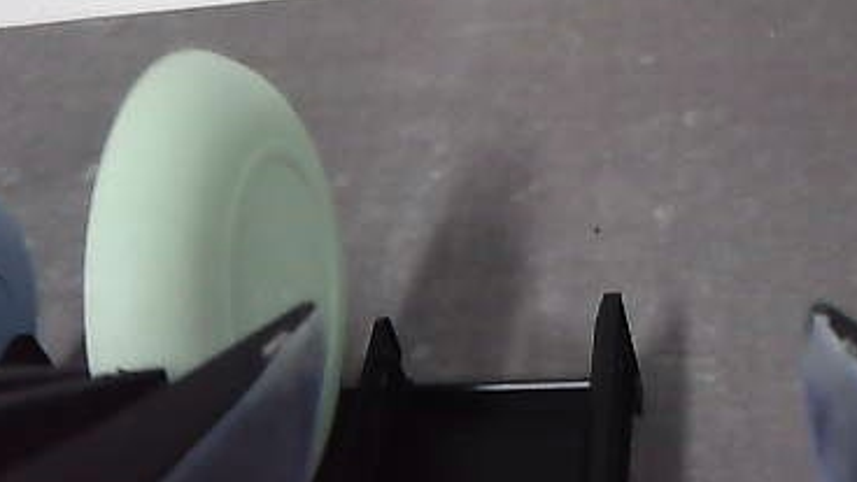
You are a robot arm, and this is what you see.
Checking alignment with the green plate at (210, 213): does the arm go left or right? -> Left.
By how much should the gripper move forward to bring its tips level with the plate rack at (476, 478) in cm? No need to be exact. -> 29 cm.
The green plate at (210, 213): how far in front of the fingers, along the direction the hand points in cm? No need to be exact. -> 23 cm.
How far do I shift left or right to line up with the plate rack at (476, 478) in cm? No need to be exact. -> Left: 4 cm.
